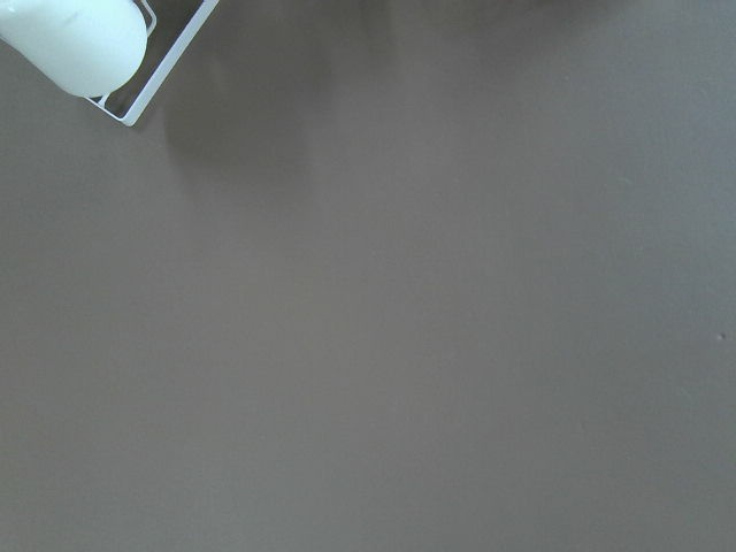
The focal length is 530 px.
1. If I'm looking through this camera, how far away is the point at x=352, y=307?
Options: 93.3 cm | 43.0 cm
43.0 cm
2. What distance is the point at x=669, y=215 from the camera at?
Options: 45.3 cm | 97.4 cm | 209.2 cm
45.3 cm
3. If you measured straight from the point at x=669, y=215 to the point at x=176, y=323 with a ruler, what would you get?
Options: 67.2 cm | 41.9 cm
41.9 cm
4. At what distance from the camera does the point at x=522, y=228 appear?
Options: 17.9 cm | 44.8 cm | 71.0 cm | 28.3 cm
44.8 cm
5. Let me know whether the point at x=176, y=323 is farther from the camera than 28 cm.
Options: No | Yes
Yes
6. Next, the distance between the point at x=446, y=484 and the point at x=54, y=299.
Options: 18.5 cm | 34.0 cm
34.0 cm
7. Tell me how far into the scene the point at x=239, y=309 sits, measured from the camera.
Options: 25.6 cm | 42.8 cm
42.8 cm
